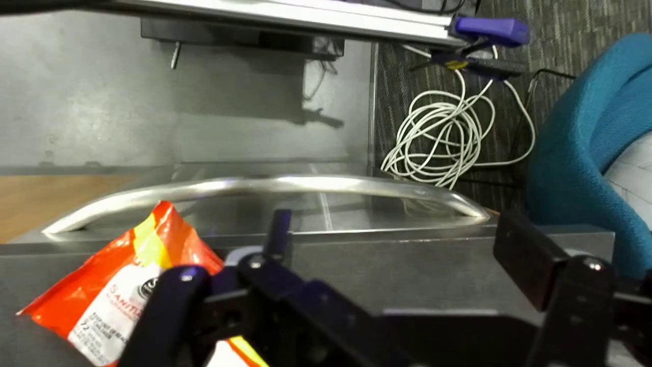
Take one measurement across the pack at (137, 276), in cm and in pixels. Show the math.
Physical size ≈ 14.3 cm
Edges: (65, 339), (193, 229)
Apparent size = sqrt((193 - 65)^2 + (339 - 229)^2) = 169 px
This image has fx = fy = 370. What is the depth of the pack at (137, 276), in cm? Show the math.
Depth = focal length * physical size / apparent size = 370 * 14.3 / 169 = 31.3 cm
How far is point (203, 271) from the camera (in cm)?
10.9
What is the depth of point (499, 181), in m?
1.472
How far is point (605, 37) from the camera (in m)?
1.518
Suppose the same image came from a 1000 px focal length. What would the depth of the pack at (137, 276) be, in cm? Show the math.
Depth = focal length * physical size / apparent size = 1000 * 14.3 / 169 = 84.6 cm
